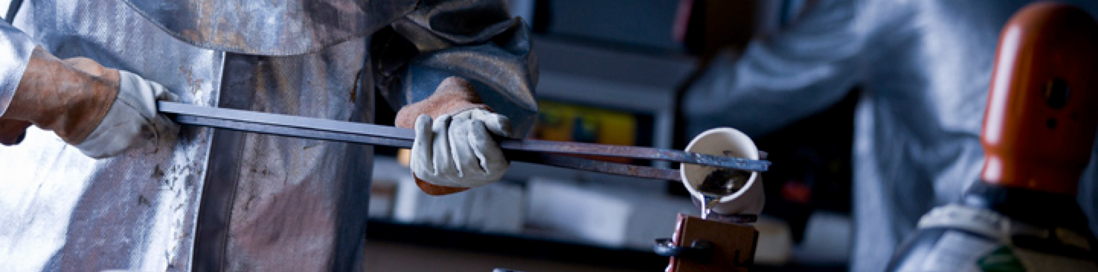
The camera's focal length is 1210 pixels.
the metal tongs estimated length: 69 centimeters
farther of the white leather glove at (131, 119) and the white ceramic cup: the white leather glove
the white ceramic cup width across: 9 centimeters
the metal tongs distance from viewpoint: 140 centimeters
